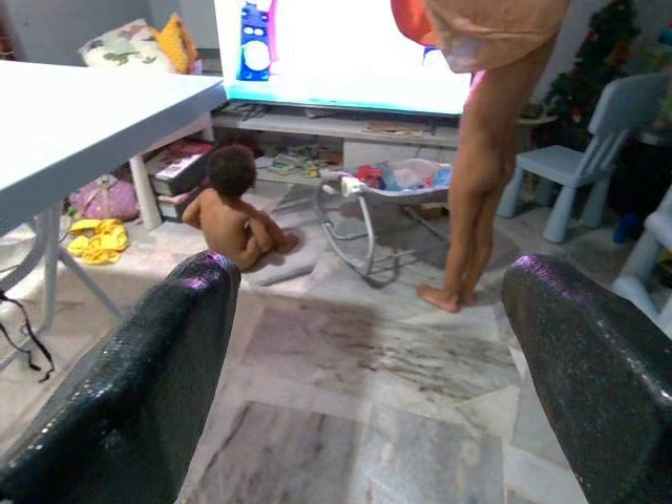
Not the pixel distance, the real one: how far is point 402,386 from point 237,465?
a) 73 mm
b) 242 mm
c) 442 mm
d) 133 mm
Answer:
c
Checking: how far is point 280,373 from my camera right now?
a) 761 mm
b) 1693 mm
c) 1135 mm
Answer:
c
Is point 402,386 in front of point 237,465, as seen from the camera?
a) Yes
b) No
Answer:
b
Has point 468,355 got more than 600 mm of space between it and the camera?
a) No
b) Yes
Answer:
b
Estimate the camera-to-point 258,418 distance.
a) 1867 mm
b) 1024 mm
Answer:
b
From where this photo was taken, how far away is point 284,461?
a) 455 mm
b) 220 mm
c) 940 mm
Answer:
c
